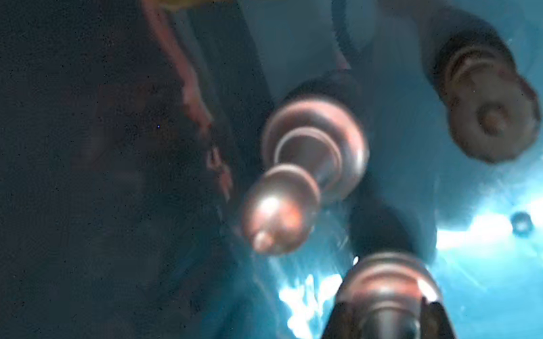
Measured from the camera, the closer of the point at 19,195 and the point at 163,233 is the point at 19,195.
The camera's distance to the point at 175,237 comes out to 0.111 metres.
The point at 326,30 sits 0.103 metres from the camera.
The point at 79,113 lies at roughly 0.093 metres from the camera.
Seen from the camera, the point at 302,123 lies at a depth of 0.100 metres.
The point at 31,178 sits 0.084 metres from the camera.
